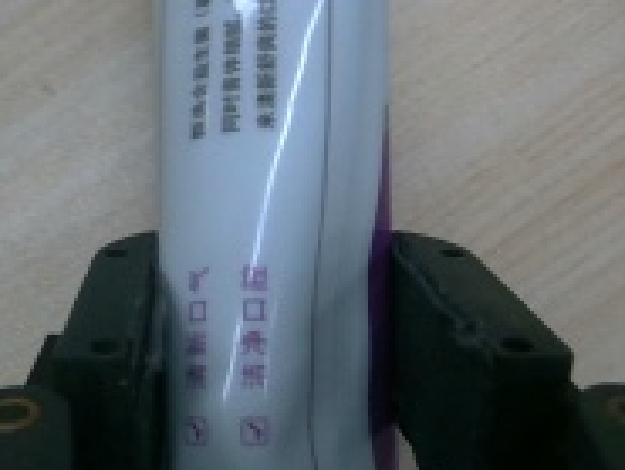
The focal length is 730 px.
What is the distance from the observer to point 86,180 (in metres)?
0.11

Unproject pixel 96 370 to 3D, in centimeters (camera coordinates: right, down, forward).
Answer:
(-2.0, 1.3, 6.7)

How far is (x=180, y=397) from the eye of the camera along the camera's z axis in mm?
80

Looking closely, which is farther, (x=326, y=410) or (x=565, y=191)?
(x=565, y=191)

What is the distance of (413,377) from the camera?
8.5 centimetres

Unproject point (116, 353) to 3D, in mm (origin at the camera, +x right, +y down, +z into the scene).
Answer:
(-19, 11, 68)

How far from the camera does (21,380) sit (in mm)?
103

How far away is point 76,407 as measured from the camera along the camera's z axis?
6.7cm

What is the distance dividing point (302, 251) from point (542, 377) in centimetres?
2.7

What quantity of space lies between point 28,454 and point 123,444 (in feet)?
0.04

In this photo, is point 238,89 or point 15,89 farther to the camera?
point 15,89

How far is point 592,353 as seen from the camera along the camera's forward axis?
118 millimetres

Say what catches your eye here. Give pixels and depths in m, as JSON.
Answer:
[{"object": "toothpaste tube", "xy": [271, 89], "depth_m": 0.083}]

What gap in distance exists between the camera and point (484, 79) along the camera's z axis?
12.2cm

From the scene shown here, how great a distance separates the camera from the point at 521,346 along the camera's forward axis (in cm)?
7.3

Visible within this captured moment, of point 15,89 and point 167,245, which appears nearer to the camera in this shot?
point 167,245

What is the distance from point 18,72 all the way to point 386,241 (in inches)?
2.51

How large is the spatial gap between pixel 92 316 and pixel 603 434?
0.05 meters
